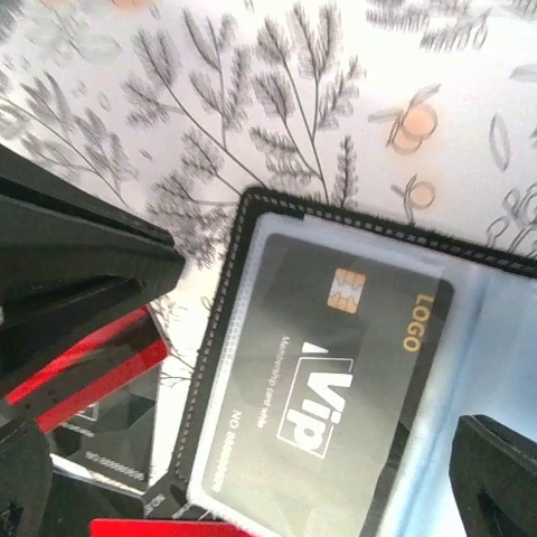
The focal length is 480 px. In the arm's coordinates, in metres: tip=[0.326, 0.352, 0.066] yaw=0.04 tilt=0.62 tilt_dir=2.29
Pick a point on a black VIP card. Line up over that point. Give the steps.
Black VIP card: pixel (346, 313)
Going straight down, the gripper lands at: (321, 395)
Offset right in the image ≈ 0.007 m
Offset up in the image ≈ 0.024 m
Image right, in the arm's axes = (cos(yaw), sin(yaw)) = (cos(0.04), sin(0.04)) = (0.999, 0.040)
Image up, in the arm's axes = (-sin(yaw), cos(yaw)) = (-0.040, 0.999)
Move = offset right * image right + offset up * image up = 0.007 * (0.999, 0.040) + 0.024 * (-0.040, 0.999) = (0.006, 0.024) m
Goal = tip + move = (0.326, 0.352) + (0.006, 0.024) = (0.332, 0.376) m
Distance to move = sqrt(0.006^2 + 0.024^2) = 0.025 m
Lined up already (within 0.02 m)? 0.025 >= 0.02, so no
